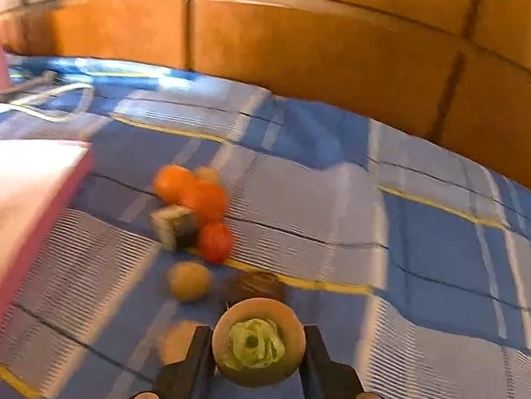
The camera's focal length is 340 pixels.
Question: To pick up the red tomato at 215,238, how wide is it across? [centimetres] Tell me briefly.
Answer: Around 2.6 centimetres across.

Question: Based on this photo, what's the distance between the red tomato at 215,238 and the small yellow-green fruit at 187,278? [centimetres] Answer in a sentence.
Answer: It comes to 3.9 centimetres.

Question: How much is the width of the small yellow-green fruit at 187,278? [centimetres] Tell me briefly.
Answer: The small yellow-green fruit at 187,278: about 2.9 centimetres.

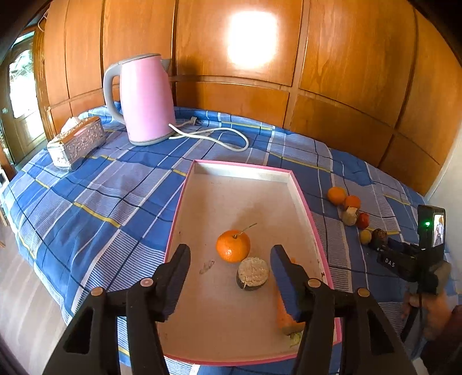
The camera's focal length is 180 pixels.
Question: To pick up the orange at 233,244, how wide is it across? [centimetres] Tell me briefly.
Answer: Around 3.9 centimetres across.

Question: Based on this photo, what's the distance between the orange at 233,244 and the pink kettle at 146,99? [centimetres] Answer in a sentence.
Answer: It comes to 38.3 centimetres.

